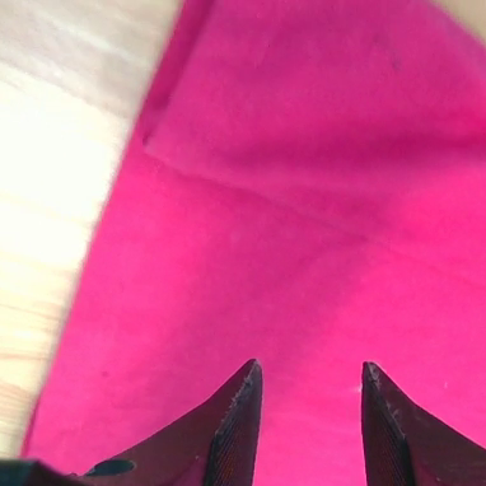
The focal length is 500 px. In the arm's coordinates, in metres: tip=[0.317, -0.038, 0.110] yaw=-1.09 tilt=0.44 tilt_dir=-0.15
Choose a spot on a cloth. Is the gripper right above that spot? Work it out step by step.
Cloth: pixel (346, 191)
Spot straight below the gripper: (254, 248)
Error right in the picture: about 0.044 m
Error up in the picture: about 0.024 m
Picture right, in the arm's axes = (cos(yaw), sin(yaw)) = (cos(-1.09), sin(-1.09)) = (0.462, -0.887)
Picture up, in the arm's axes = (-sin(yaw), cos(yaw)) = (0.887, 0.462)
Move = error right * picture right + error up * picture up = 0.044 * (0.462, -0.887) + 0.024 * (0.887, 0.462) = (0.042, -0.028) m
Goal = tip + move = (0.317, -0.038) + (0.042, -0.028) = (0.359, -0.066) m
Length of the move = sqrt(0.042^2 + (-0.028)^2) = 0.050 m
Lined up (within 0.02 m)? 0.050 >= 0.02, so no
